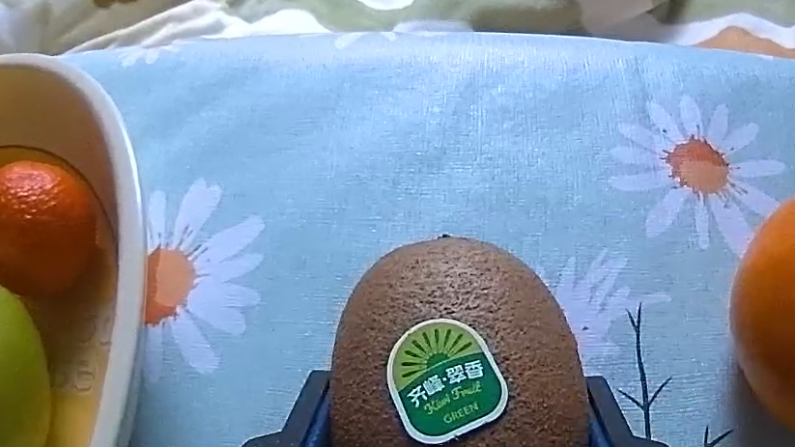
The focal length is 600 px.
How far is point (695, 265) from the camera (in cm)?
14.4
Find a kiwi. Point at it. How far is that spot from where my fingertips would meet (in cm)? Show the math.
Where the fingertips would meet: at (458, 393), depth ≈ 13.1 cm
Kiwi: at (460, 391), depth ≈ 9.5 cm
Forward = object depth − fingertip depth = 9.5 − 13.1 = -3.6 cm
Right of the fingertips ≈ 0.0 cm
Down from the fingertips ≈ -1.0 cm
Total distance = √(forward² + right² + down²) = √((-3.6)² + 0.0² + (-1.0)²) = 3.7 cm
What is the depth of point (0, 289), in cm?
10.6
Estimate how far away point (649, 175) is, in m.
0.159
